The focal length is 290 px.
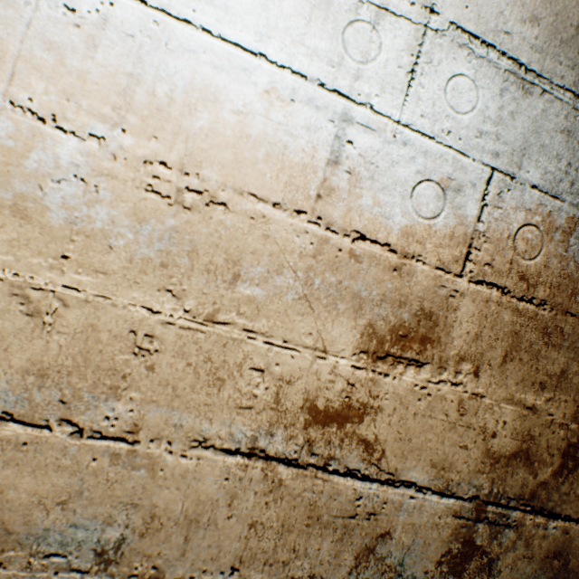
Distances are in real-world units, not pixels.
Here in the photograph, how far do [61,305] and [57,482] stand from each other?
40 cm

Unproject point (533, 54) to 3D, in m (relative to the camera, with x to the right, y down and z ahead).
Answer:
(0.74, -0.72, 0.88)

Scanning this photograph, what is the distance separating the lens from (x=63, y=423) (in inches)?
25.9

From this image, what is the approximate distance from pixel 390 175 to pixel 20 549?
127 centimetres

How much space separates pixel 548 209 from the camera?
2.99 feet

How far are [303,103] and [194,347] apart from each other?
0.68 m

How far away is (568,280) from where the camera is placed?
0.94 meters

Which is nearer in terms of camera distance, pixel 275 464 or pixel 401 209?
pixel 275 464

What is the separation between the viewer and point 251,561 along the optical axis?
0.75 m

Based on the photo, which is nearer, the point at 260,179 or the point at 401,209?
the point at 260,179

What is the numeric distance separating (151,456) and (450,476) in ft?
2.79

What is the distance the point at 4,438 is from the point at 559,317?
60.8 inches

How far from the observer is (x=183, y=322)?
0.70m

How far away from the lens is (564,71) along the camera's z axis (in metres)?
0.91

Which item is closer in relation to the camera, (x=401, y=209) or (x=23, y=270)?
(x=23, y=270)

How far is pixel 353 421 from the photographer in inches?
31.5

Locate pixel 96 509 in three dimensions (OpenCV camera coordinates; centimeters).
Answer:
(-45, 51, 68)

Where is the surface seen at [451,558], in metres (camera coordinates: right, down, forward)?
(0.49, 0.82, 0.88)

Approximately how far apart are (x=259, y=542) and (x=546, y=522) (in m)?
0.95

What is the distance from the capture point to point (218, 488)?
0.73 metres

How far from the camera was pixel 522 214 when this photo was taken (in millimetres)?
893
